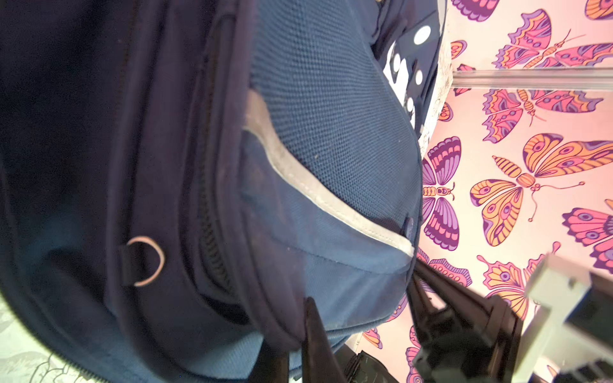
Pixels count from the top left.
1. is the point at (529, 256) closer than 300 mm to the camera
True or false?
false
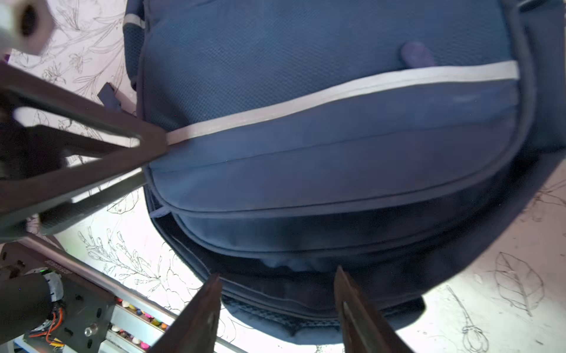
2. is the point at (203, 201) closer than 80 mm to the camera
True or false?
false
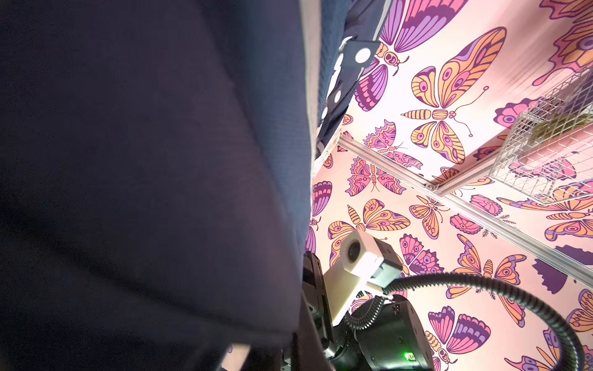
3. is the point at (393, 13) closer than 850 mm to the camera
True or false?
true
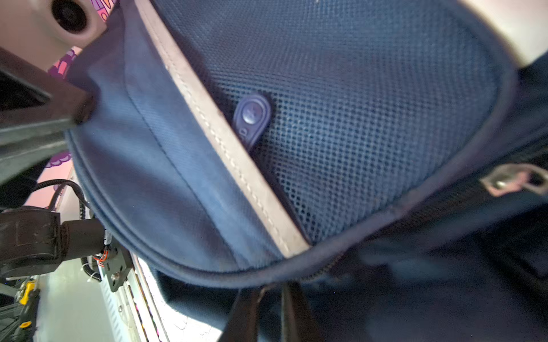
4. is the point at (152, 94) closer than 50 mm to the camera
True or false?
false
